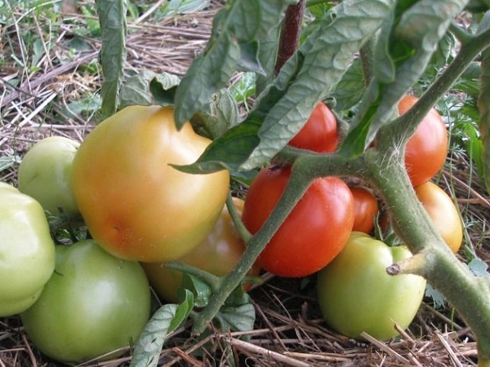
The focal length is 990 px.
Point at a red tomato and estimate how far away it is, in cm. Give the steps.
Location: (302, 223)
Edges: (248, 192), (343, 246)
Span in pixels = sqrt((343 - 248)**2 + (246 - 192)**2) = 109 px
Actual span ~ 6.1 cm
Distance from the camera = focal length * actual span / span in pixels = 990 * 6.1 / 109 = 55.4 cm
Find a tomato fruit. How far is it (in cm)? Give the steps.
Location: (146, 186)
Edges: (105, 119), (185, 253)
Span in pixels = sqrt((185 - 105)**2 + (253 - 119)**2) = 156 px
Actual span ~ 8.0 cm
Distance from the camera = focal length * actual span / span in pixels = 990 * 8.0 / 156 = 50.8 cm
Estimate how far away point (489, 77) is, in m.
0.50
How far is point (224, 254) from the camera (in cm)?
56.9
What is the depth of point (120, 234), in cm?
51.4
